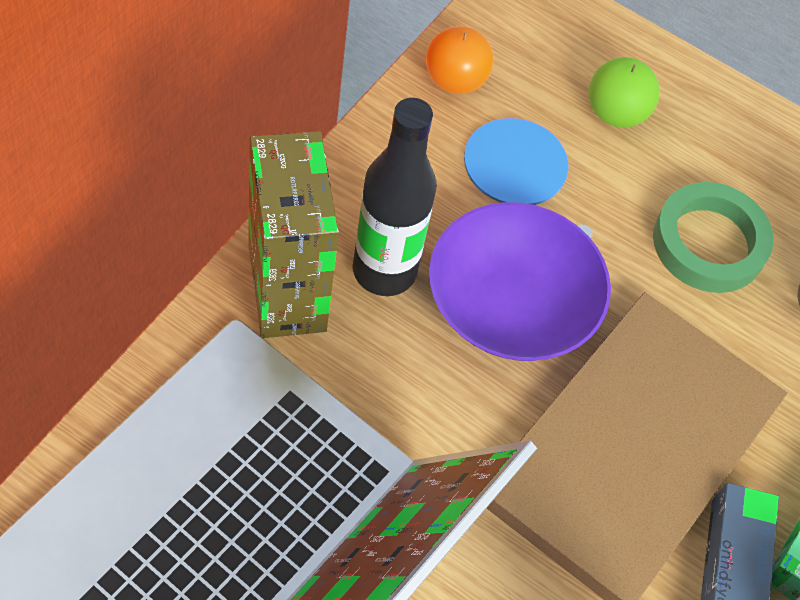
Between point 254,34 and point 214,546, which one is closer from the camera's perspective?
point 214,546

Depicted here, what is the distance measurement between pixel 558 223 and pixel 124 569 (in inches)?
19.37

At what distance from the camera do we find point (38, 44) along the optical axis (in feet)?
3.768

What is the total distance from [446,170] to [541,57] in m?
0.180

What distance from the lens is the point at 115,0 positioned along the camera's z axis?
121.7 cm

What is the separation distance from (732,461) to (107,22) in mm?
683

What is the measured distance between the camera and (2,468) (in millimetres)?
1589

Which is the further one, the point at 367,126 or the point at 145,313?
the point at 145,313

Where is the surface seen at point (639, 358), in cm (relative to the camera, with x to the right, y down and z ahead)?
(21.1, 5.2, 117.8)

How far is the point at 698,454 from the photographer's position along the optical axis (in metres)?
1.137

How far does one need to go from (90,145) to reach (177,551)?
0.463 metres

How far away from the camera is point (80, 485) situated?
1080 mm

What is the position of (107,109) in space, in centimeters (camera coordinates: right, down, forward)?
(-28.9, -18.8, 131.8)

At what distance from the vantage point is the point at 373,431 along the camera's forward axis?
44.50 inches

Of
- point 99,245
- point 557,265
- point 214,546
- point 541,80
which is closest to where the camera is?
point 214,546

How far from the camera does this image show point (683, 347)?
1.189 m

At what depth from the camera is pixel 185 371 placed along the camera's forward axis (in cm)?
114.0
